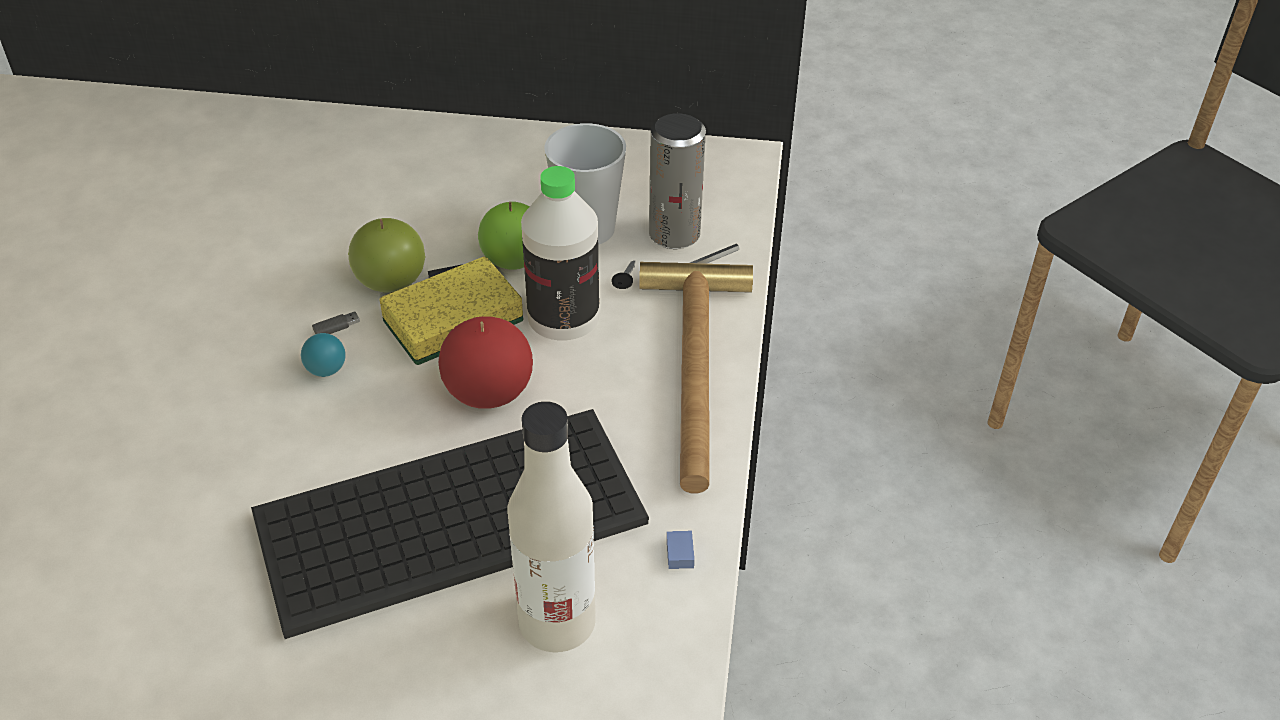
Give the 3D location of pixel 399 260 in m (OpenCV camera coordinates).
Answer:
(-0.228, -0.094, 1.253)

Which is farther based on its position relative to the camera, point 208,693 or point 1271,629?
point 1271,629

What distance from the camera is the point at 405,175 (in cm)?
142.9

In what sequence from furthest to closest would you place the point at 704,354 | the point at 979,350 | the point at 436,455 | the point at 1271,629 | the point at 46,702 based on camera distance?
the point at 979,350
the point at 1271,629
the point at 704,354
the point at 436,455
the point at 46,702

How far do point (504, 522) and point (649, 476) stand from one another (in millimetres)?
136

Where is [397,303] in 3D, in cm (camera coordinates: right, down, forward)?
(-22.7, -5.3, 123.9)

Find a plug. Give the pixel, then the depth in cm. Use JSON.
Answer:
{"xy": [336, 323], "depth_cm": 125.1}

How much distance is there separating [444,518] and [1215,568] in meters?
1.606

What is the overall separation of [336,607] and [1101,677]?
144.1cm

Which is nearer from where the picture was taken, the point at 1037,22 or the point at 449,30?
the point at 449,30

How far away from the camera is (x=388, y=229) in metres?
1.259

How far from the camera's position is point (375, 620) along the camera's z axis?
1.027 m

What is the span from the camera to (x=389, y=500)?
108.9cm

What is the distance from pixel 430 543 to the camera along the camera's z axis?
1059 millimetres

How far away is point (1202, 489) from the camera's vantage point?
2.079 metres

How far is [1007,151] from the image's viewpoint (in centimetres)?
303.5

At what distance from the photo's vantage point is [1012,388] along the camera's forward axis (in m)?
2.353

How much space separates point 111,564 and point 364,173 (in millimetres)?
535
